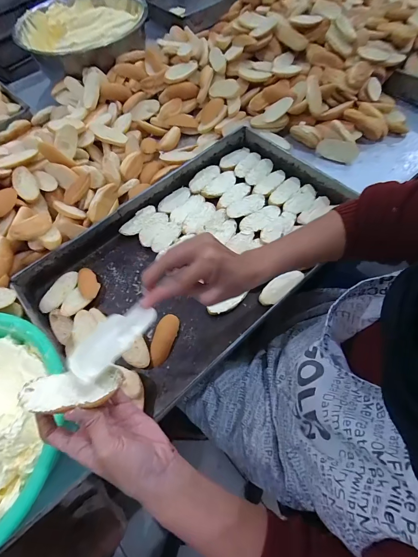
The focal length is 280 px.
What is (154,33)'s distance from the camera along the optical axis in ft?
3.219

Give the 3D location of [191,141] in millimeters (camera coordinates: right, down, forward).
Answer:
(-46, -358, 743)

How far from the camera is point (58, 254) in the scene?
0.542 metres

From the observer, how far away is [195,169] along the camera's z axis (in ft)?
2.108

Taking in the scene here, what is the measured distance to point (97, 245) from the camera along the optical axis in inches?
23.21

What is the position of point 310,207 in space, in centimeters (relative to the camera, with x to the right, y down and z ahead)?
(21.3, -14.9, 59.9)

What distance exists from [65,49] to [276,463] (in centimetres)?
103.0

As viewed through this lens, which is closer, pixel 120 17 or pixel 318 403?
pixel 318 403

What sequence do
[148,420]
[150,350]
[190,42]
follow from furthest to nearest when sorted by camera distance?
1. [190,42]
2. [150,350]
3. [148,420]

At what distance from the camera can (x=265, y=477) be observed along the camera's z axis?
0.445 m

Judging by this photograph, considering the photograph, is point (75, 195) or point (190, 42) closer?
point (75, 195)

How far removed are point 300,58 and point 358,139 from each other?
271 mm

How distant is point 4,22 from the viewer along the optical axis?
0.895 metres

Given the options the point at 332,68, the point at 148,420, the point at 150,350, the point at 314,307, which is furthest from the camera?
the point at 332,68

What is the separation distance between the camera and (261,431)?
1.444 ft

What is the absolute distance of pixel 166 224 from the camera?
0.598 m

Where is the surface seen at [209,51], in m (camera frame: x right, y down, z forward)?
(0.002, -0.622, 0.780)

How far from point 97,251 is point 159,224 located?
5.60 inches

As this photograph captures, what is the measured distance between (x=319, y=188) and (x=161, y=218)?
34.4 cm

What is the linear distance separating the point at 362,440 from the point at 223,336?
0.305 meters

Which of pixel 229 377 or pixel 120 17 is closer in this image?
pixel 229 377

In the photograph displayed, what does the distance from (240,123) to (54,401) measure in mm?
685

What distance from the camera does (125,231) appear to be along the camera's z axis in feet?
1.971
